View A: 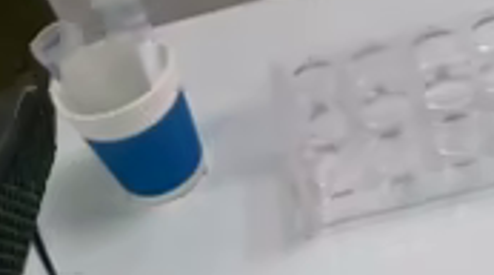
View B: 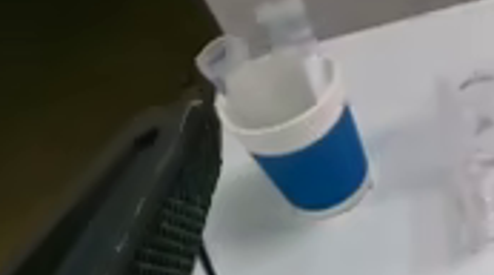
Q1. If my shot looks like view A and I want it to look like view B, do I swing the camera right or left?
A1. Left

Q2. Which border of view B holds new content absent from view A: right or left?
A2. Left

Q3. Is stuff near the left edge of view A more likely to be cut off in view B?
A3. No

